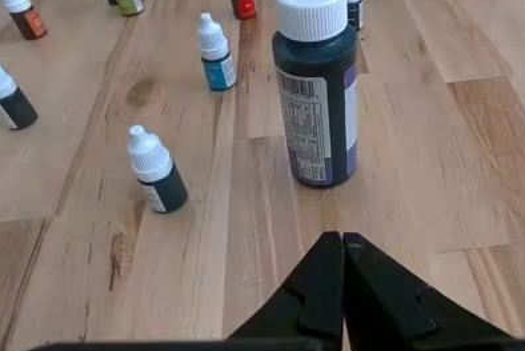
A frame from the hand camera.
Prompt: If you stood behind the lens, would the purple-tipped bottle at pixel <316, 35> be on your right compared to the small red-labelled bottle at pixel <17, 2>? Answer in JSON.
Response: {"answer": "yes"}

Prompt: Seen from the camera, to align the gripper with the small red-labelled bottle at pixel <17, 2>, should I move the gripper left or right? Answer in JSON.
Response: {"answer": "left"}

Prompt: In a re-render with exponential distance fog, which would show weaker contrast, the purple-tipped bottle at pixel <316, 35> or the small red-labelled bottle at pixel <17, 2>? Answer in JSON.
Response: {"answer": "the small red-labelled bottle"}

